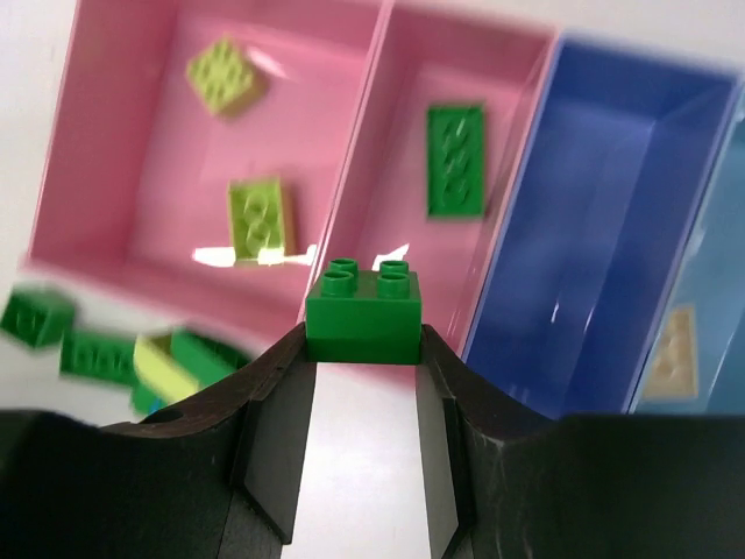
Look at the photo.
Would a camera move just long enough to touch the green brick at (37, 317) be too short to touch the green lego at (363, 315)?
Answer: no
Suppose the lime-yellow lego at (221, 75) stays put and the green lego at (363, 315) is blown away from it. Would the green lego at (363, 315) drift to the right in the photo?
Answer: yes
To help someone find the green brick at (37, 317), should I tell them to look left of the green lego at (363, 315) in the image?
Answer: yes
